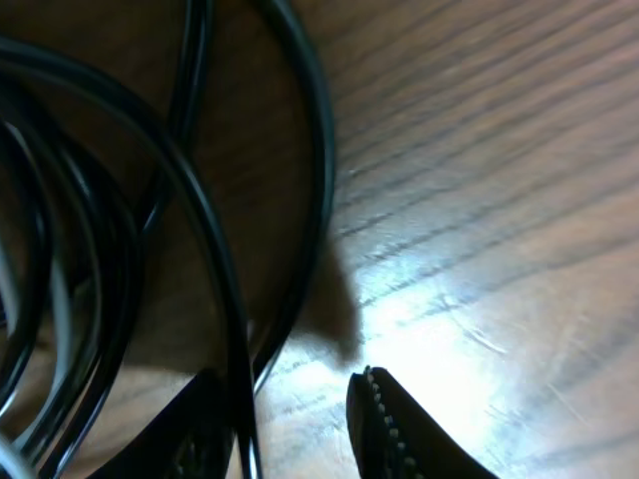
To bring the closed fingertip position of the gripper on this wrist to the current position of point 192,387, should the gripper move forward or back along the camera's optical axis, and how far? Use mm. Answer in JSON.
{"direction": "back", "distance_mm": 17}

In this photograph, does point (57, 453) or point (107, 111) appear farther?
point (57, 453)

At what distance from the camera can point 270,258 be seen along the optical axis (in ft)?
0.302

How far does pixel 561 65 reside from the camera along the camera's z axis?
0.279 ft

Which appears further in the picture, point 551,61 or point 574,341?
point 574,341

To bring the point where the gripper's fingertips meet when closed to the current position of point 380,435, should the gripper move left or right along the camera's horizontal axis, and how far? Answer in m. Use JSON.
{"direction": "right", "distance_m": 0.018}

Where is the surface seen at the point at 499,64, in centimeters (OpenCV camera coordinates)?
(3.4, -3.3, 8.3)

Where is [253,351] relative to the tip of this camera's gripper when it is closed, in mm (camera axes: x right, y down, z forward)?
(-9, -8, 5)

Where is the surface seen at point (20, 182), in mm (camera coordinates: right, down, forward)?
(-56, -11, 77)

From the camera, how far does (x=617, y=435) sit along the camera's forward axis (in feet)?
0.421

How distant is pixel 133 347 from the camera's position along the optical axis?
0.315ft

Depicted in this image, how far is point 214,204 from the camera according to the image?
0.086 m

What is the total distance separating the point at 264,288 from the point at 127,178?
0.118ft

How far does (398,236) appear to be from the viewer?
9.4cm

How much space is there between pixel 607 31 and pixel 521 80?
18 mm

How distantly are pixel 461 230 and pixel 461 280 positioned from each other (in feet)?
0.040

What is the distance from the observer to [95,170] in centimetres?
7.8

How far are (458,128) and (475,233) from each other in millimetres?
24

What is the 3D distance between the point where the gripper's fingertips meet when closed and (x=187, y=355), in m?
0.025

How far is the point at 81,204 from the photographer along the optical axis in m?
0.078

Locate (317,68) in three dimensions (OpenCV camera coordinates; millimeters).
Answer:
(-1, -31, 78)

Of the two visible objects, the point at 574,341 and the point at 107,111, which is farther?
the point at 574,341

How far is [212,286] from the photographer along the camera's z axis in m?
0.091

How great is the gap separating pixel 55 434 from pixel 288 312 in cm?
6.2
